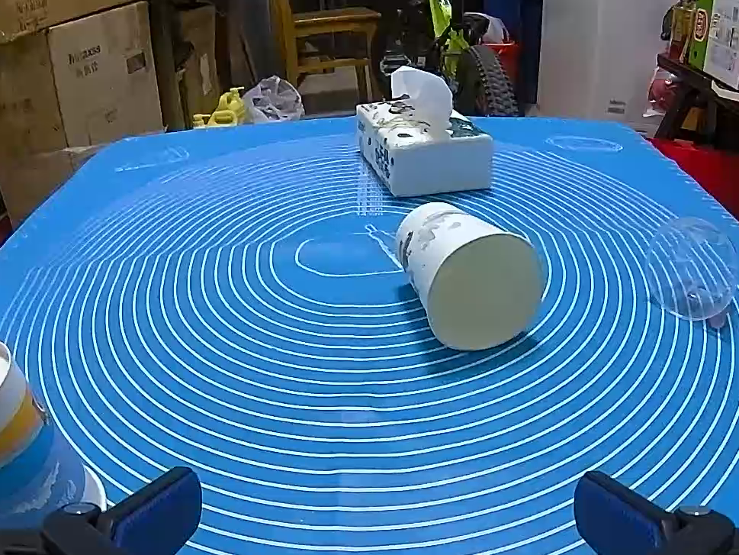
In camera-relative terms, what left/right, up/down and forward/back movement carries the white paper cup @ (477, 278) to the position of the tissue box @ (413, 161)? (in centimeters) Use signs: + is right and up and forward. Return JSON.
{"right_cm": -2.5, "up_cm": 11.4, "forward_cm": 16.5}
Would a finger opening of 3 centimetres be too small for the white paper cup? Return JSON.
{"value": true}
